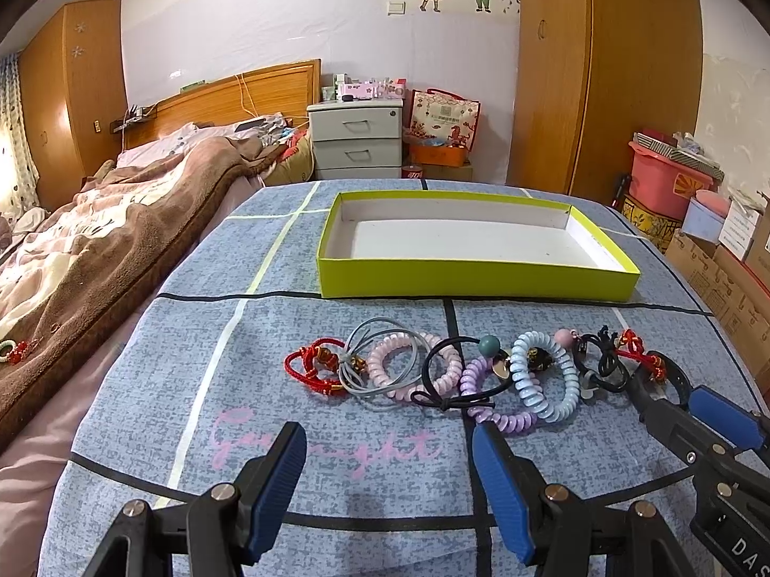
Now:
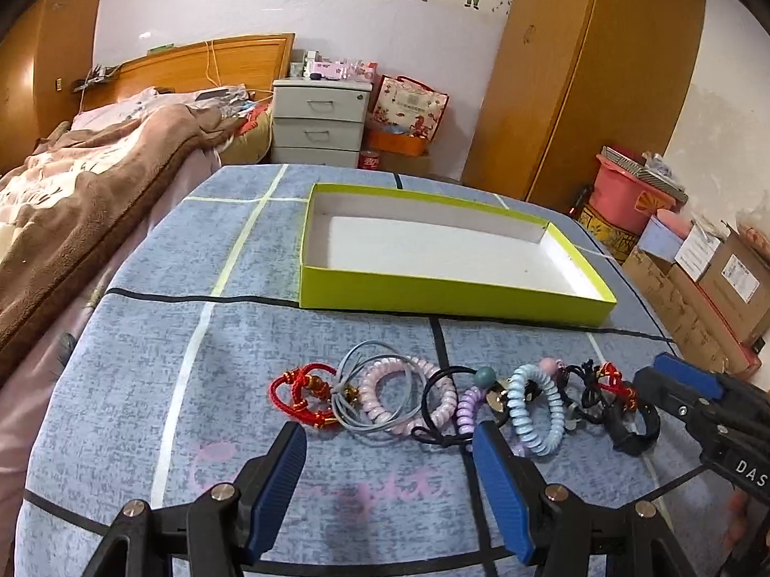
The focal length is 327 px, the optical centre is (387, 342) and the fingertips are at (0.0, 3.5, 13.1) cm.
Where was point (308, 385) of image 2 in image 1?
[317, 355]
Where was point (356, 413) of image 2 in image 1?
[361, 380]
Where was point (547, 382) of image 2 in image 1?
[557, 350]
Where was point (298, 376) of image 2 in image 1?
[309, 348]
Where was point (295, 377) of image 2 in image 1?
[307, 350]
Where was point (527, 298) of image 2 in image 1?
[538, 272]
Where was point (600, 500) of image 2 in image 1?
[620, 474]
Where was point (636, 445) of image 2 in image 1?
[665, 416]
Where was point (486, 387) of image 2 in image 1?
[491, 355]
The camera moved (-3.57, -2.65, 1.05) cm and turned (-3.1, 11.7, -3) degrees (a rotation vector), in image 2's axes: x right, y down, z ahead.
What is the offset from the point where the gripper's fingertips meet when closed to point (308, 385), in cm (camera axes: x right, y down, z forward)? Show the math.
Same point in image 1: (317, 355)
Lens distortion: small
Without the rotation = (317, 355) rotated by (3.1, -11.7, 3) degrees = (243, 332)
Shift in x = 243 − 308 = -65 px
Pixels from centre = 243 − 387 = -144 px
Depth = (focal length × move right − pixels from centre × move ahead) ÷ shift = (327 × (-3.57) − (-144) × 1.05) ÷ (-65) = (-1167.39 − (-151.2)) ÷ (-65) = -1016.19 ÷ (-65) = 15.6 cm
Right of the camera = (x − centre x) × depth ÷ focal length = (308 − 387) × 15.6 ÷ 327 = -3.8 cm
Down from the camera = (y − centre y) × depth ÷ focal length = (385 − 342) × 15.6 ÷ 327 = 2.1 cm
Offset = (right, down, depth) − fingertips = (-3.8, 2.1, 15.6) − (0.0, 3.5, 13.1) = (-3.8, -1.4, 2.5) cm
If I closed now, would that point be between the fingertips? no
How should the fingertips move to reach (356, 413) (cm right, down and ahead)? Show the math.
Same point in image 1: (361, 380)
Lens distortion: small
Without the rotation = (361, 380) rotated by (3.1, -11.7, 3) degrees = (290, 360)
Shift in x = 290 − 356 = -66 px
Pixels from centre = 290 − 387 = -97 px
Depth = (focal length × move right − pixels from centre × move ahead) ÷ shift = (327 × (-3.57) − (-97) × 1.05) ÷ (-66) = (-1167.39 − (-101.85)) ÷ (-66) = -1065.54 ÷ (-66) = 16.1 cm
Right of the camera = (x − centre x) × depth ÷ focal length = (356 − 387) × 16.1 ÷ 327 = -1.5 cm
Down from the camera = (y − centre y) × depth ÷ focal length = (413 − 342) × 16.1 ÷ 327 = 3.5 cm
Offset = (right, down, depth) − fingertips = (-1.5, 3.5, 16.1) − (0.0, 3.5, 13.1) = (-1.5, 0.0, 3.0) cm
If I closed now, would that point be between the fingertips? no
